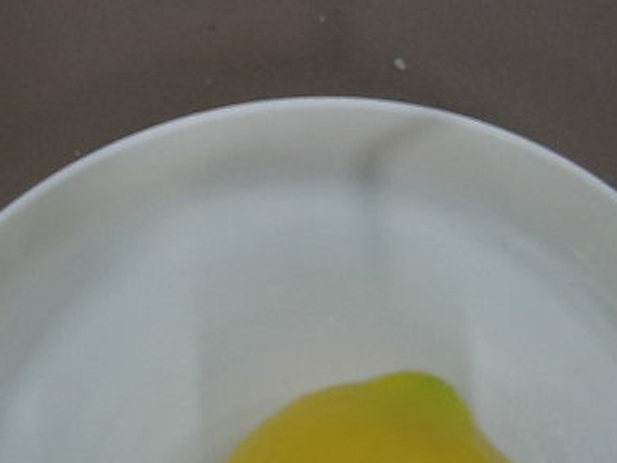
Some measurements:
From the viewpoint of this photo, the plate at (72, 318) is fifteen centimetres away.
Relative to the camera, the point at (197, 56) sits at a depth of fifteen centimetres.
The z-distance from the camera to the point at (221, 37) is fifteen centimetres.
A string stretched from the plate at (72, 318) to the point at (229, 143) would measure five centimetres.
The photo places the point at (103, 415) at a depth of fifteen centimetres.
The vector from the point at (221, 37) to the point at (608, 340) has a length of ten centimetres.
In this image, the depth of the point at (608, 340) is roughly sixteen centimetres.
